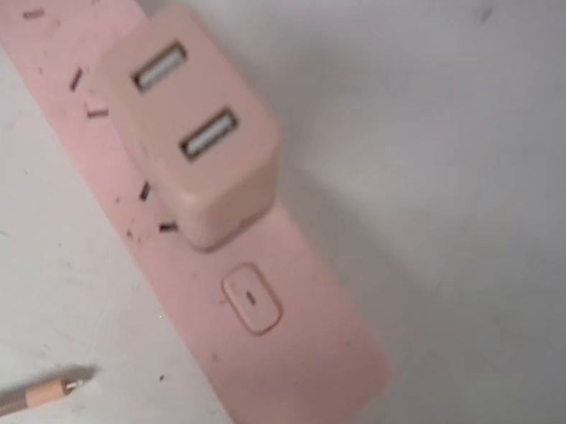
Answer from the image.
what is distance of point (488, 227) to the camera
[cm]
About 18 centimetres from the camera.
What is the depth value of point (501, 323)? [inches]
I'd say 7 inches.
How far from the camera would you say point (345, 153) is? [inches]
7 inches, roughly.
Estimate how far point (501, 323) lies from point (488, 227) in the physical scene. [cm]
Around 3 centimetres.
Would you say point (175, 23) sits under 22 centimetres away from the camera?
Yes
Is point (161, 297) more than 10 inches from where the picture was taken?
No
